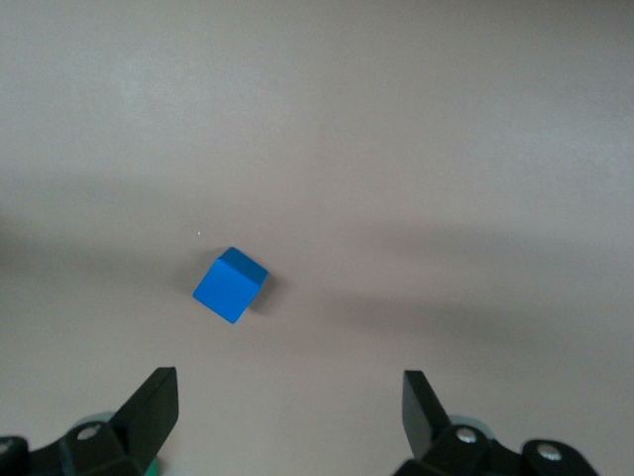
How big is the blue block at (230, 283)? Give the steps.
Actual size ≈ 6.3 cm
Opposite edges: (213, 311), (248, 258)
Apparent size = √((248 − 213)² + (311 − 258)²) = 64 px
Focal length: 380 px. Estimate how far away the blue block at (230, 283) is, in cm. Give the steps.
Depth = focal length × actual size / apparent size = 380 × 6.3 / 64 = 37.4 cm
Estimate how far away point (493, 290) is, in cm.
41.0
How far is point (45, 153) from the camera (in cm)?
39.3
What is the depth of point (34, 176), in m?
0.399
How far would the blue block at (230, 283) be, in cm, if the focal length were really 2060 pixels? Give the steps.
Depth = focal length × actual size / apparent size = 2060 × 6.3 / 64 = 202.8 cm
